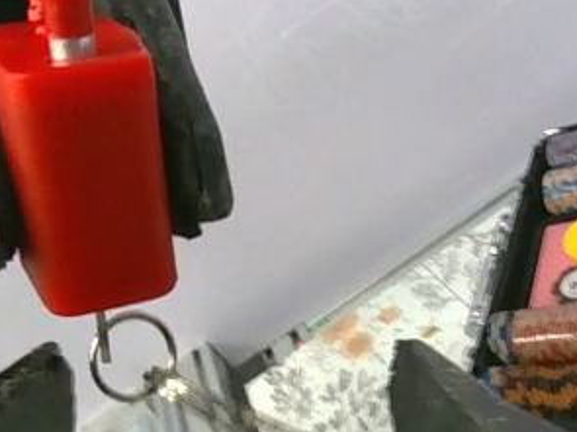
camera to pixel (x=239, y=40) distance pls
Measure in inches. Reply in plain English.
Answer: The camera sees pixel (x=239, y=40) at a depth of 28.6 inches.
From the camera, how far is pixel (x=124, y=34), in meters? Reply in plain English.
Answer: Relative to the camera, pixel (x=124, y=34) sits at a depth of 0.098 meters.
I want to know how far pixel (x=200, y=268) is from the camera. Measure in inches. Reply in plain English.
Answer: In camera coordinates, pixel (x=200, y=268) has a depth of 31.8 inches.
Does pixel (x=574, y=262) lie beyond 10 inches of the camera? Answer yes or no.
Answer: Yes
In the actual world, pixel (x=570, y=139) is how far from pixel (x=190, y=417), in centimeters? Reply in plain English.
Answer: The straight-line distance between pixel (x=570, y=139) and pixel (x=190, y=417) is 40.0 centimeters.
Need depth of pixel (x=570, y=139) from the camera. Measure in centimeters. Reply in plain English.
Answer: From where the picture was taken, pixel (x=570, y=139) is about 68.3 centimeters away.
